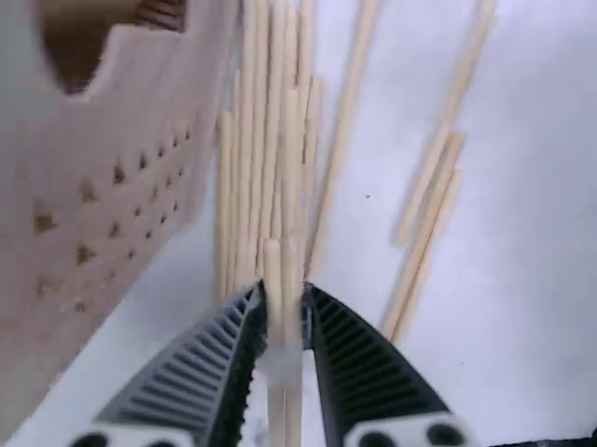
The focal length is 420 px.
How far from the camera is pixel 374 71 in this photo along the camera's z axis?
0.18m

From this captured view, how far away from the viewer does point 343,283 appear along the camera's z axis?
0.22 metres

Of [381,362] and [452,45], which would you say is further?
[452,45]

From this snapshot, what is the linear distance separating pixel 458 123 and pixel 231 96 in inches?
3.88

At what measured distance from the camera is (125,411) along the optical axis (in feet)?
0.27

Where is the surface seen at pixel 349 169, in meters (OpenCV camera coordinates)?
(0.027, -0.023, 0.194)

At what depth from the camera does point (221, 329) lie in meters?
0.11

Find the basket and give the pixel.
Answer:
[104,187]

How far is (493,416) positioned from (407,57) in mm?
216

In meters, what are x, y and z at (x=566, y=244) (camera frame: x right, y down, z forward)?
(0.135, 0.013, 0.207)

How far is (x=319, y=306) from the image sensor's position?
0.13 m

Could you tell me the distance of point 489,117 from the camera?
18.3 cm

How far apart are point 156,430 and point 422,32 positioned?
0.538 feet

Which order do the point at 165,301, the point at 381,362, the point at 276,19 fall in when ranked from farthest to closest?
the point at 165,301
the point at 276,19
the point at 381,362

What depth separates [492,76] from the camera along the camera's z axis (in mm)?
176

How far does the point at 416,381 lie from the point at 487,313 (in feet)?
0.51

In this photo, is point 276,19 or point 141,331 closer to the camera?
point 276,19

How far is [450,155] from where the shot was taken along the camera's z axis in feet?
0.62
